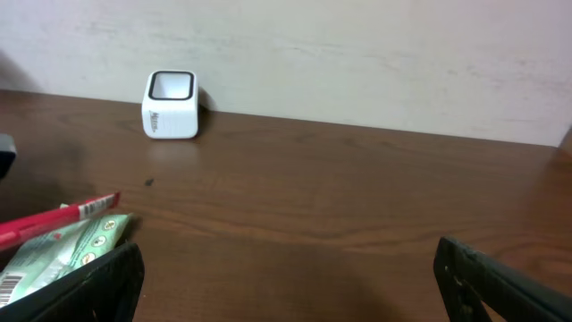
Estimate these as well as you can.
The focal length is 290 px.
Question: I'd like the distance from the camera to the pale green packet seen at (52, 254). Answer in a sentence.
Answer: Seen from the camera, the pale green packet seen at (52, 254) lies at a depth of 0.257 m.

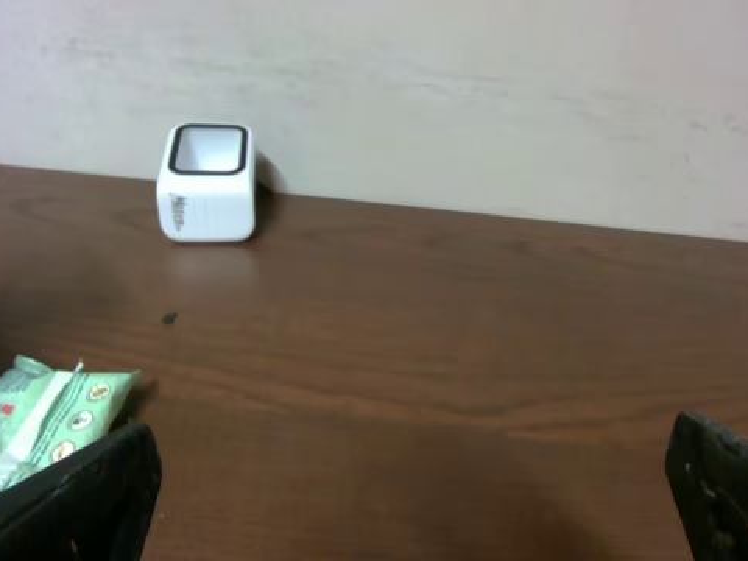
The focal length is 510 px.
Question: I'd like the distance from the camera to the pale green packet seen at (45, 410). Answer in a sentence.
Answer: Seen from the camera, the pale green packet seen at (45, 410) lies at a depth of 0.268 m.

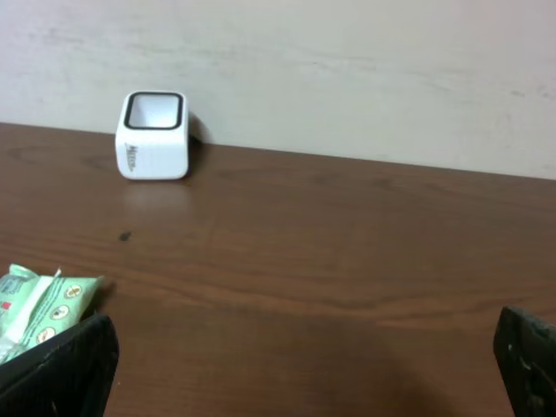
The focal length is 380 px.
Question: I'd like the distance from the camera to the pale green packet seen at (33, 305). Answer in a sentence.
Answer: Seen from the camera, the pale green packet seen at (33, 305) lies at a depth of 0.267 m.

